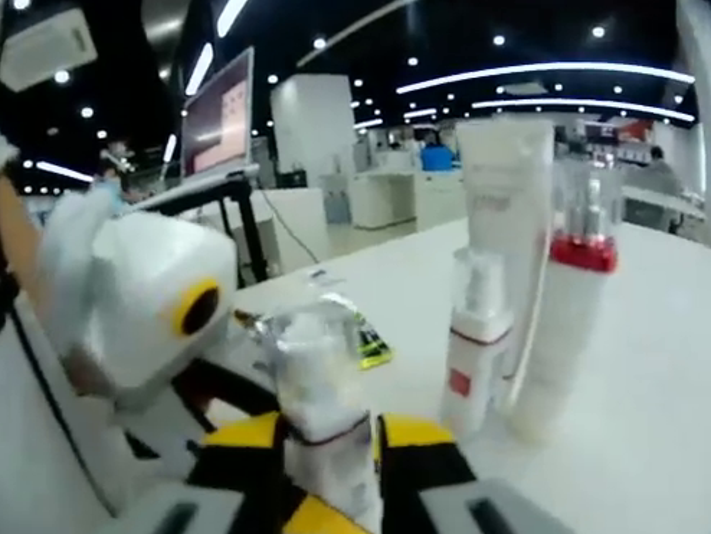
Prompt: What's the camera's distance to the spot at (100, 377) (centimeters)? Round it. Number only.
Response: 8

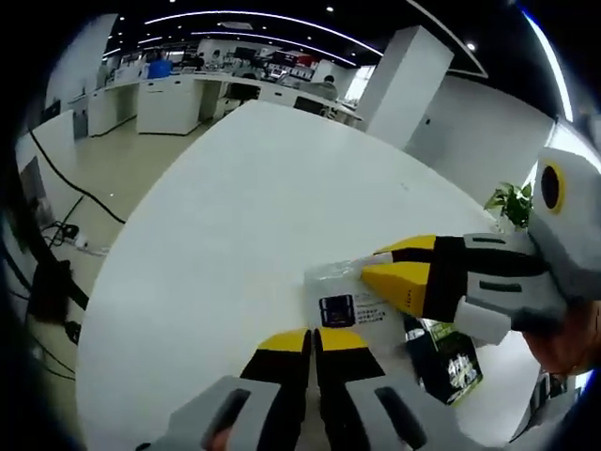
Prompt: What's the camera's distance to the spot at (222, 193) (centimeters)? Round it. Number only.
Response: 19

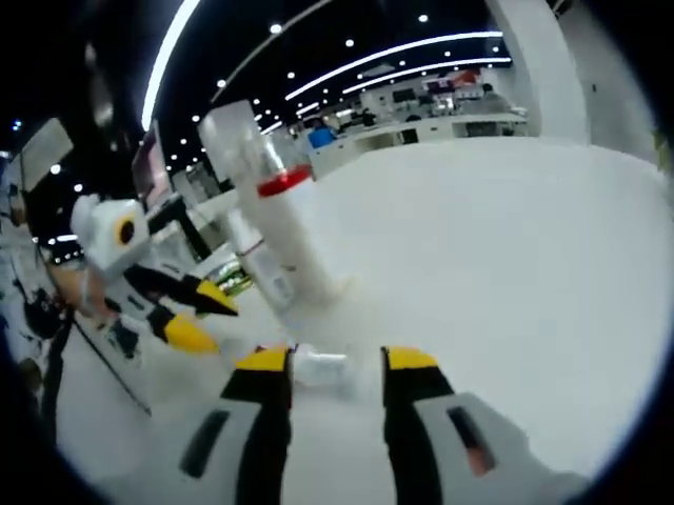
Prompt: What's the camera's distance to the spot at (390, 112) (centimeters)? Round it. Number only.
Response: 425

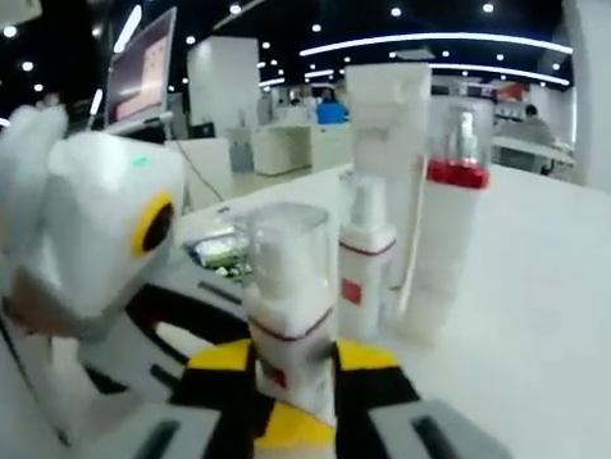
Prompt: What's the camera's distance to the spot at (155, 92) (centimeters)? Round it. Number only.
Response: 42

